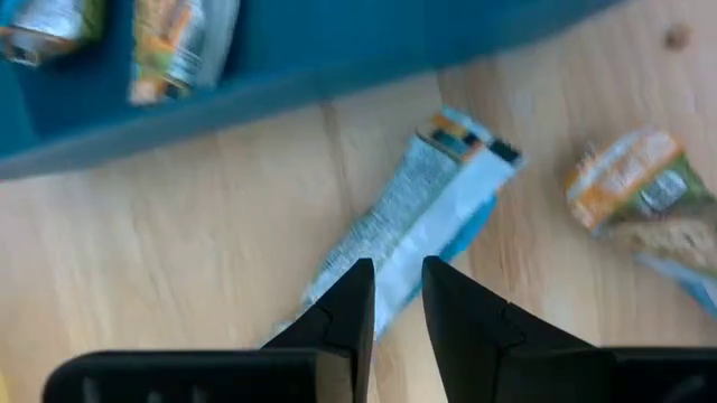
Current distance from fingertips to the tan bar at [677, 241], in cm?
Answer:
8.9
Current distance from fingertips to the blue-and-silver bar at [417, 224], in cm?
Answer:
2.1
